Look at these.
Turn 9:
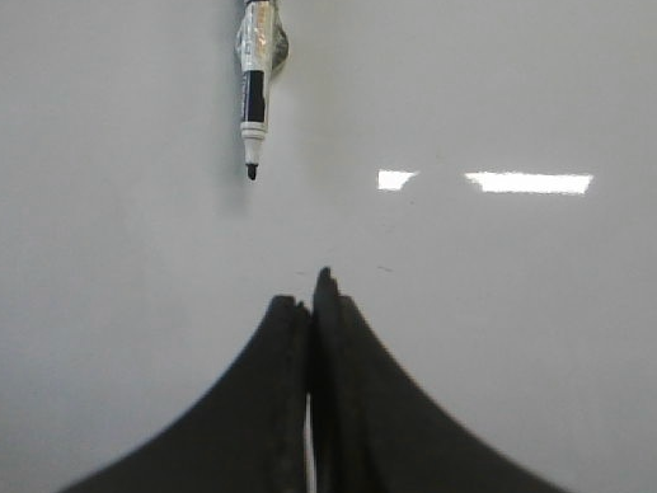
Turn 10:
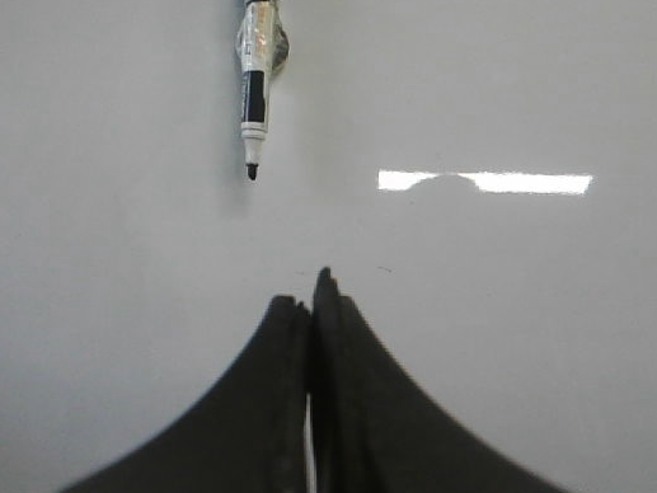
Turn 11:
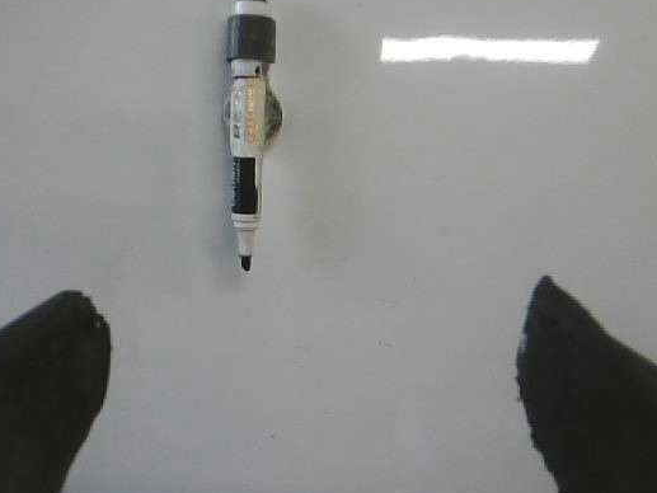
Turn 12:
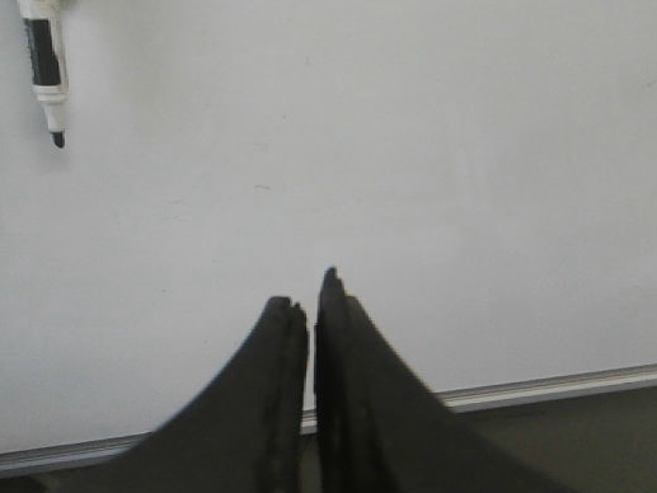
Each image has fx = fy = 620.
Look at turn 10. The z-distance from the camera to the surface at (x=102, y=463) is 36.1 centimeters.
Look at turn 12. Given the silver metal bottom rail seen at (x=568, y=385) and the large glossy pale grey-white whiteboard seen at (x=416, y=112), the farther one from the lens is the silver metal bottom rail.
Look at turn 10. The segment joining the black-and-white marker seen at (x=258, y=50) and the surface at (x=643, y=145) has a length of 21.8 centimeters.
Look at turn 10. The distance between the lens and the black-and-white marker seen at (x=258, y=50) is 32.8 centimeters.
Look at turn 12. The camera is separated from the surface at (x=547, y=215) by 36.5 centimeters.
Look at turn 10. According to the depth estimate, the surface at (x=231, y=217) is 35.4 centimeters from the camera.
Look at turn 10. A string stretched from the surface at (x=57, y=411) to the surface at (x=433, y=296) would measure 22.1 centimeters.
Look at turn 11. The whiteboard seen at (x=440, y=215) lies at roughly 33.3 centimeters from the camera.
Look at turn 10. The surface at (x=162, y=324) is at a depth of 35.6 centimeters.
